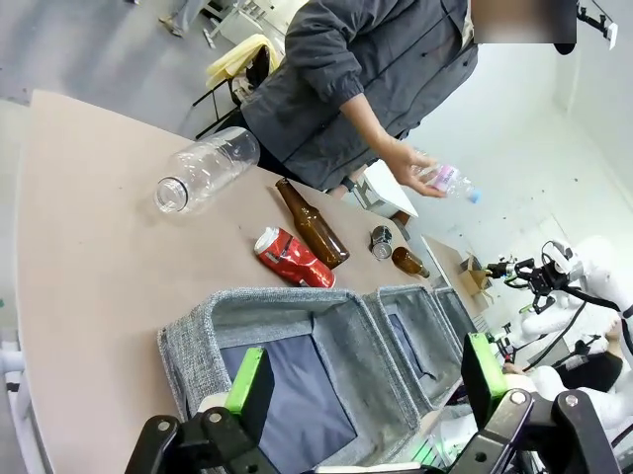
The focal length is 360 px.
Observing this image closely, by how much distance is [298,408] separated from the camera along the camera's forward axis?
40.1 centimetres

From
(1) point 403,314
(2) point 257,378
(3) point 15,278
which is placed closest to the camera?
(2) point 257,378

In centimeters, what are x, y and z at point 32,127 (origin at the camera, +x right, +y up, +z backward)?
(-32.6, 14.3, -28.5)

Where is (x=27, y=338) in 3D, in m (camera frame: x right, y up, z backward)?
(-0.229, -0.064, -0.203)

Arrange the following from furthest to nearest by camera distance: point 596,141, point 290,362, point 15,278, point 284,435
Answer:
point 596,141, point 290,362, point 284,435, point 15,278

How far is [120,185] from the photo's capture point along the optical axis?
365 millimetres

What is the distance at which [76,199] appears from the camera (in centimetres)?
30.5

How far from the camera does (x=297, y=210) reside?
641 millimetres

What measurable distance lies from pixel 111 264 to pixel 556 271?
89.5cm

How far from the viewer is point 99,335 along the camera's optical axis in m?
0.26

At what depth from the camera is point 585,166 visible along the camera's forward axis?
3322 millimetres

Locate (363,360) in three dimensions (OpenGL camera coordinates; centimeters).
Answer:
(5.6, -14.8, -48.3)

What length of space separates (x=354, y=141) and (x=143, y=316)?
624mm

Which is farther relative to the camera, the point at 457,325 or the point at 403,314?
the point at 457,325

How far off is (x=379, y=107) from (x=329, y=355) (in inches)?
21.60

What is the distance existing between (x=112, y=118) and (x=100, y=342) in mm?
316

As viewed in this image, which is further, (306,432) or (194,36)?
(194,36)

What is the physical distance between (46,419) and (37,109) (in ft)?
1.14

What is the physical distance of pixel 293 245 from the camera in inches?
20.26

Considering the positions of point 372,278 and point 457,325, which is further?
point 457,325

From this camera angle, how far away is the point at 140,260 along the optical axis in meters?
0.34

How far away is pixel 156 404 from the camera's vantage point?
0.27m

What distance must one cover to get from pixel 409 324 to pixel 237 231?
1.528 feet
